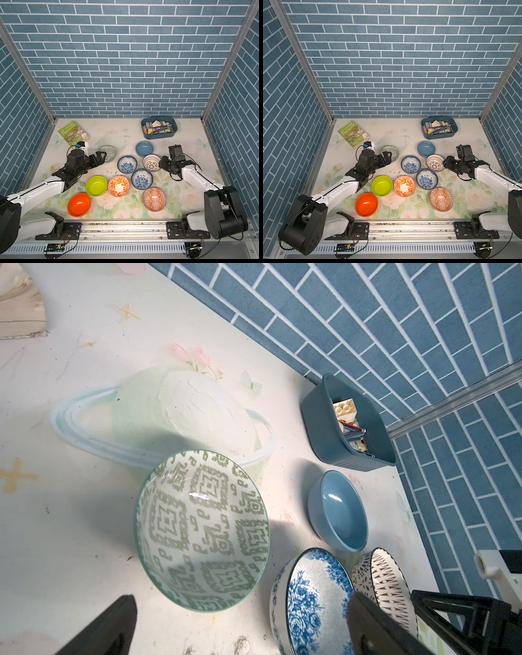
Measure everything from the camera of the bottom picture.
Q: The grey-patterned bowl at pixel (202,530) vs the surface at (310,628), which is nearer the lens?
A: The grey-patterned bowl at pixel (202,530).
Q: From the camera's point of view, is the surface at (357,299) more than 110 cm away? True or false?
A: false
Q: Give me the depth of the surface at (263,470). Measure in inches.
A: About 12 in from the camera.
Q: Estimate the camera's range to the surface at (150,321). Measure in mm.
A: The surface at (150,321) sits about 283 mm away.
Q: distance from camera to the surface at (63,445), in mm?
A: The depth is 167 mm.
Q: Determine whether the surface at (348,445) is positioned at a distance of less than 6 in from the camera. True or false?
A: false
